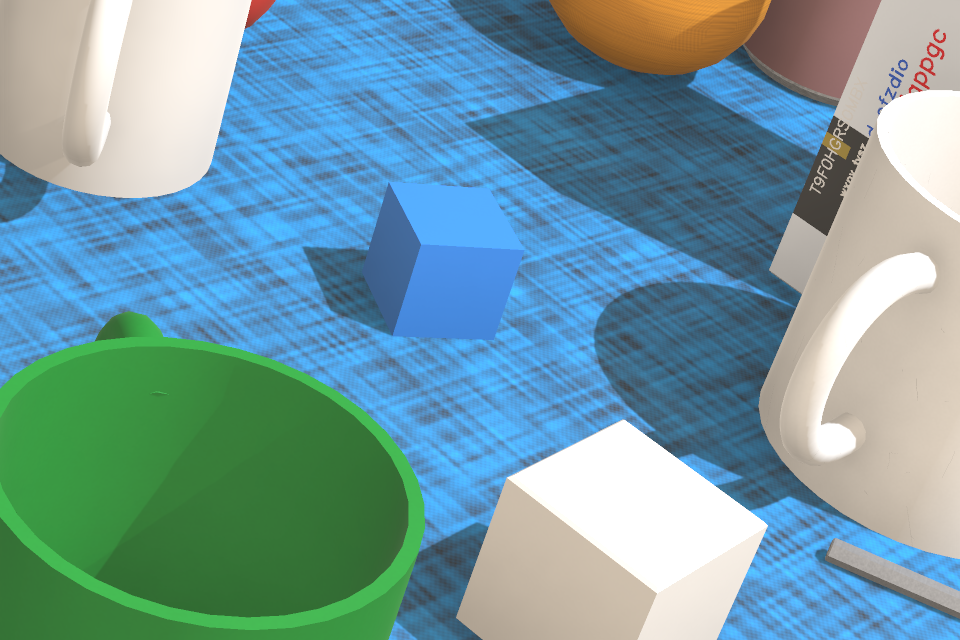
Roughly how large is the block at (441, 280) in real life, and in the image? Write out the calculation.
Physical size ≈ 4.1 cm
Edges: (437, 337), (448, 186)
Size in pixels = √((448 - 437)² + (337 - 186)²) = 151 px
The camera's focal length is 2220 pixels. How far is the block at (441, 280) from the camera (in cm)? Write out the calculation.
Depth = focal length · physical size / size in pixels = 2220 · 4.1 / 151 = 60.3 cm
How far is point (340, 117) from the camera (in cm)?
67.6
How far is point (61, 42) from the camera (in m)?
0.58
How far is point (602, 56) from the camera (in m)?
0.75
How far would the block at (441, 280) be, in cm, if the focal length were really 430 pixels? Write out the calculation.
Depth = focal length · physical size / size in pixels = 430 · 4.1 / 151 = 11.7 cm
